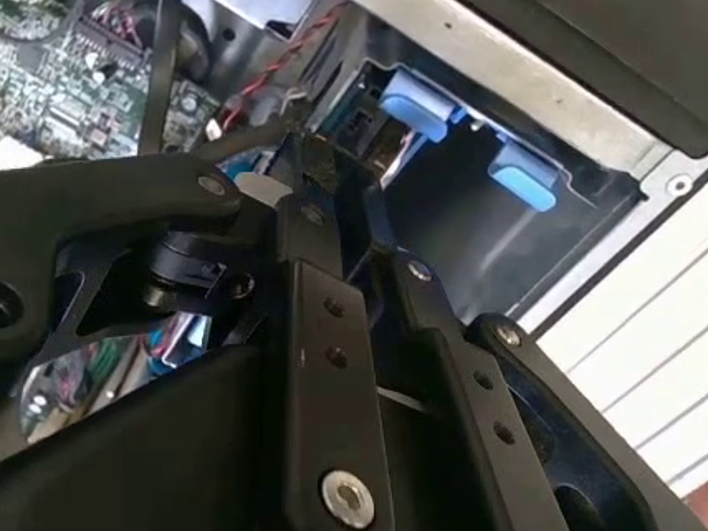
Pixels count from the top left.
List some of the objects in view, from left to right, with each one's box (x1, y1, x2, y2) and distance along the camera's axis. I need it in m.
1. blue plastic clip: [380, 69, 458, 142]; 0.143 m
2. blue plastic clip: [488, 141, 559, 212]; 0.147 m

